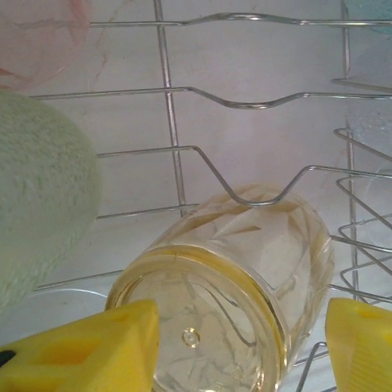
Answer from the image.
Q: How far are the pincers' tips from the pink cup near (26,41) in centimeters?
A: 16.9 centimeters
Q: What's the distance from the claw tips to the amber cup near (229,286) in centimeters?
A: 0.9 centimeters
